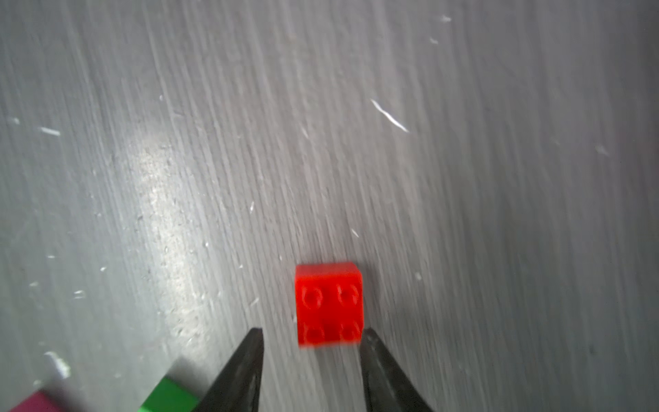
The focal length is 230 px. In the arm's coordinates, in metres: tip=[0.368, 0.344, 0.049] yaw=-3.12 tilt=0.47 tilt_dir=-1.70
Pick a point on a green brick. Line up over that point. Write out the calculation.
Green brick: at (168, 398)
Where the gripper would land: (320, 328)
Gap right in the image ≈ -0.075 m
Gap up in the image ≈ -0.038 m
Image right, in the arm's axes = (cos(yaw), sin(yaw)) = (cos(-3.12), sin(-3.12)) = (-1.000, -0.022)
Image up, in the arm's axes = (-sin(yaw), cos(yaw)) = (0.022, -1.000)
Move = gap right × image right + gap up × image up = -0.075 × (-1.000, -0.022) + (-0.038) × (0.022, -1.000) = (0.074, 0.040) m
New position = tip + move = (0.368, 0.344) + (0.074, 0.040) = (0.442, 0.384) m
Length of the move = √(0.074² + 0.040²) = 0.084 m
Lined up to begin with (within 0.02 m)? 0.084 ≥ 0.02, so no
